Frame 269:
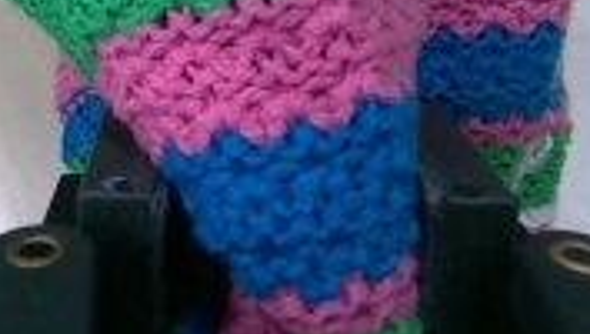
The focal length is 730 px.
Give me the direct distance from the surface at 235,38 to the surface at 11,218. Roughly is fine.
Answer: Going straight from the surface at 235,38 to the surface at 11,218 covers 0.15 m.
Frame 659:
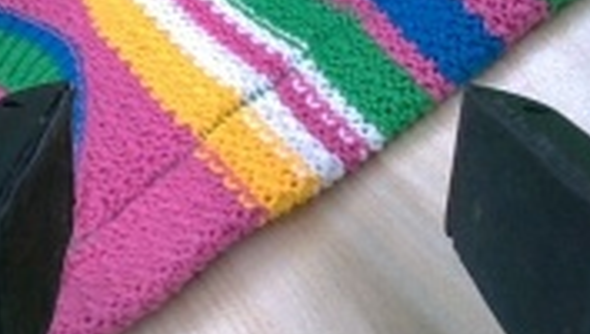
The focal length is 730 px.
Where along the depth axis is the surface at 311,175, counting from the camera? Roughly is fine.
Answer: From the viewpoint of this photo, the surface at 311,175 is 0.16 m away.
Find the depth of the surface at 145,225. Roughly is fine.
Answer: Measured from the camera, the surface at 145,225 is 0.17 m away.
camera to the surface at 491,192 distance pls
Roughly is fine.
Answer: The surface at 491,192 sits 0.10 m from the camera.
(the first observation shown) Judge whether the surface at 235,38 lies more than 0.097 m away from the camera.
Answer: no
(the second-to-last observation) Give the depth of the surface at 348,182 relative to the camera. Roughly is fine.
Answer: The surface at 348,182 appears at a camera distance of 0.07 m.
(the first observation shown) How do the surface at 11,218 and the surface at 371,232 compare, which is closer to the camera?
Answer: Looking at the surface at 11,218 and the surface at 371,232, the camera sits closer to the surface at 371,232.
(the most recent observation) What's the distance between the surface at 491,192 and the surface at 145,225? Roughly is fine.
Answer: The Euclidean distance from the surface at 491,192 to the surface at 145,225 measures 0.09 m.
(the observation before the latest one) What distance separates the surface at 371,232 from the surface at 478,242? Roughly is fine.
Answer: The surface at 371,232 and the surface at 478,242 are 0.01 m apart.
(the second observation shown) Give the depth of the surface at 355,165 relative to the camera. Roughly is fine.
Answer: The distance between the lens and the surface at 355,165 is 0.16 m.
